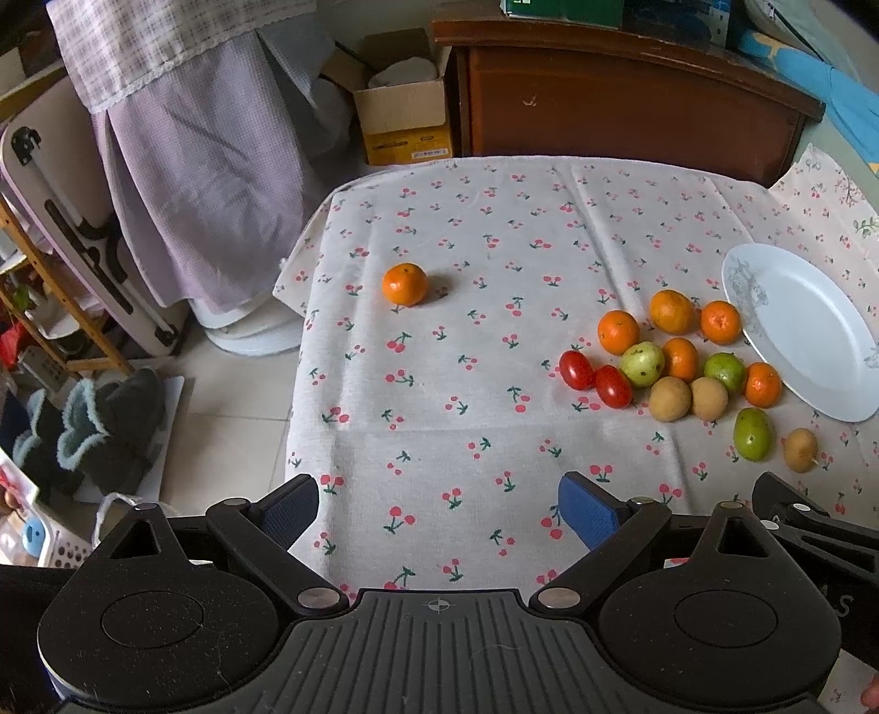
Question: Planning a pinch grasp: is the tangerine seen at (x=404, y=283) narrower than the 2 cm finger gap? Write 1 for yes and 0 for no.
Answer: 0

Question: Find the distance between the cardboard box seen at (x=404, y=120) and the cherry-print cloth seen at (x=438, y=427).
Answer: 46.8 cm

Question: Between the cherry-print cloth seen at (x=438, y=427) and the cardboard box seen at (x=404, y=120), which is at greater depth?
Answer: the cardboard box

